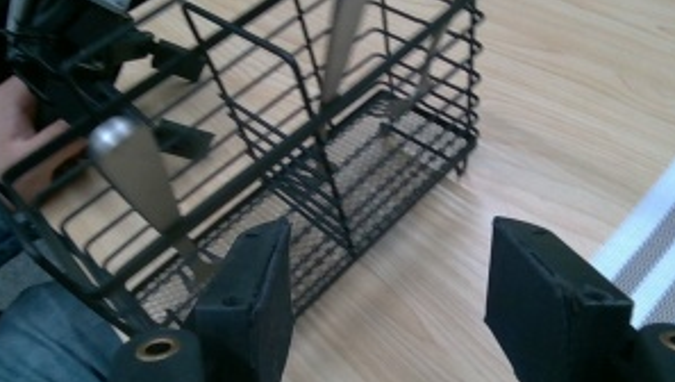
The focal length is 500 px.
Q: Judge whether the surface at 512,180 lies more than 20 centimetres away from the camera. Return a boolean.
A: true
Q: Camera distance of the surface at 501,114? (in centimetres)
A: Looks like 33.7 centimetres.
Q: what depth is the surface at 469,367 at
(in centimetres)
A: I'd estimate 23.7 centimetres.
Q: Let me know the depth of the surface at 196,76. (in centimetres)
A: Close to 42.1 centimetres.
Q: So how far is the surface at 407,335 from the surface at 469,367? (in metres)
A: Roughly 0.035 metres in a straight line.
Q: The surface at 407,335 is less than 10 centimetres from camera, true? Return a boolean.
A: false
